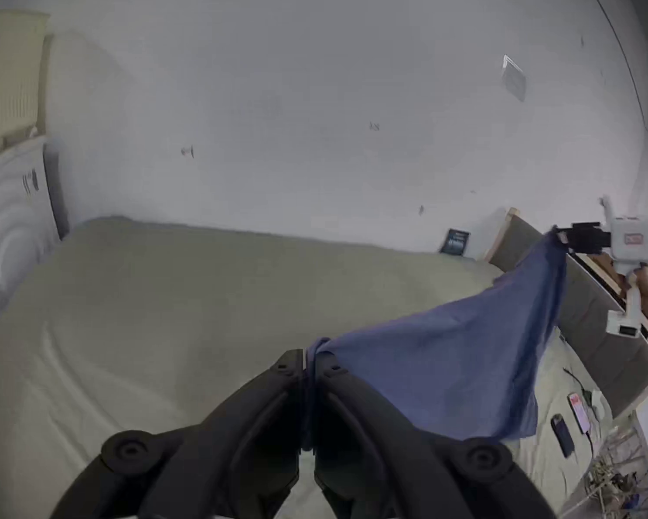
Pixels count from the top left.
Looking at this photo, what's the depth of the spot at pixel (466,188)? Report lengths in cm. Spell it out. one hundred two centimetres
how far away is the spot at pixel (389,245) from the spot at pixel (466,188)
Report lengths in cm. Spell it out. forty-seven centimetres
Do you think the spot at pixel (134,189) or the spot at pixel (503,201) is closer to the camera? the spot at pixel (134,189)
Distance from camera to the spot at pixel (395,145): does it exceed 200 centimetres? no
